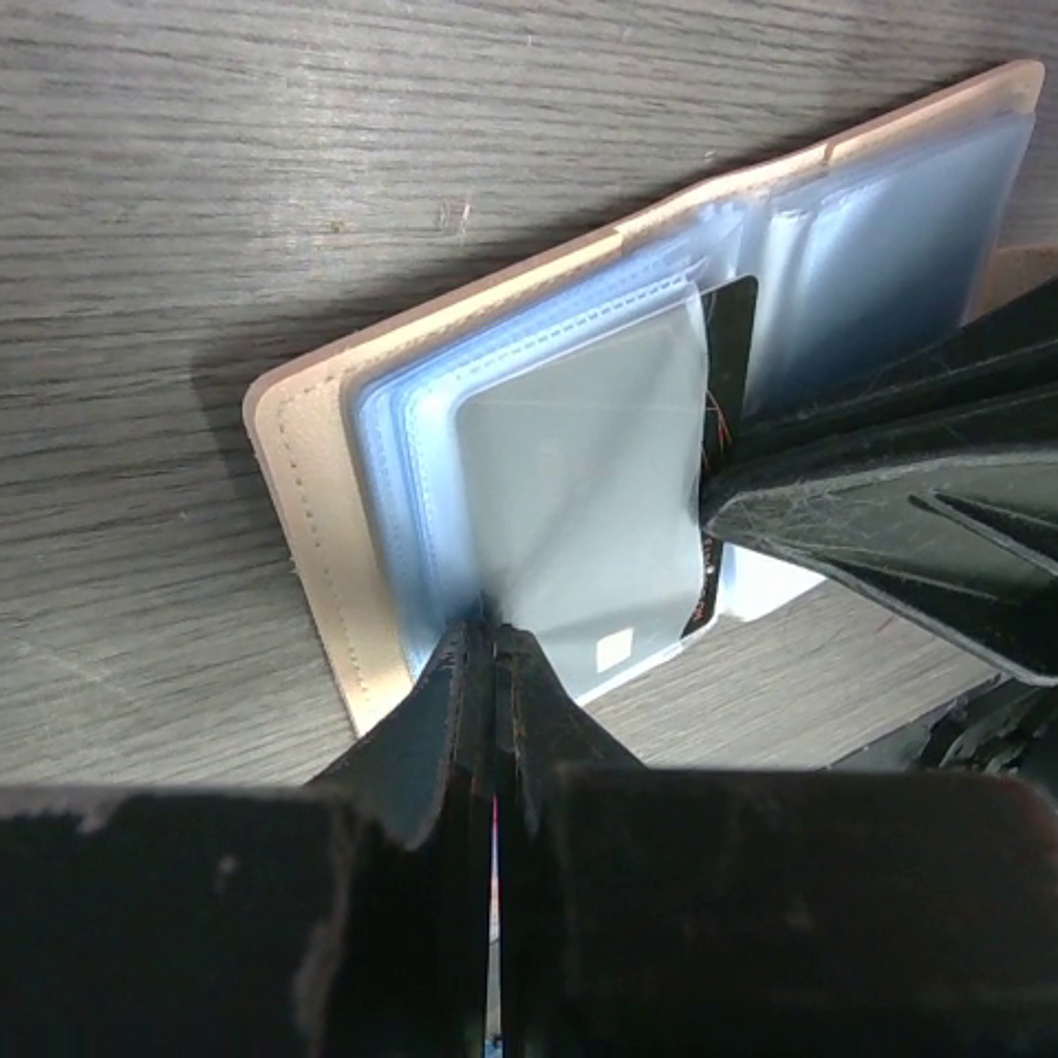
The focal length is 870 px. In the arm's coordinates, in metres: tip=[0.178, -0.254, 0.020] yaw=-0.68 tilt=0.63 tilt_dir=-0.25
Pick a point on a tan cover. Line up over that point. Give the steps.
Tan cover: at (294, 408)
Spot straight below the gripper: (462, 610)
Offset right in the image ≈ -0.027 m
Offset up in the image ≈ 0.050 m
Image right, in the arm's axes = (cos(yaw), sin(yaw)) = (cos(-0.68), sin(-0.68)) = (0.778, -0.629)
Image up, in the arm's axes = (-sin(yaw), cos(yaw)) = (0.629, 0.778)
Move = offset right · image right + offset up · image up = -0.027 · (0.778, -0.629) + 0.050 · (0.629, 0.778) = (0.010, 0.056) m
Target = tip + move = (0.178, -0.254) + (0.010, 0.056) = (0.188, -0.198) m
Length of the move = √(0.010² + 0.056²) = 0.057 m
Lined up before the move (within 0.02 m)? 0.057 ≥ 0.02, so no
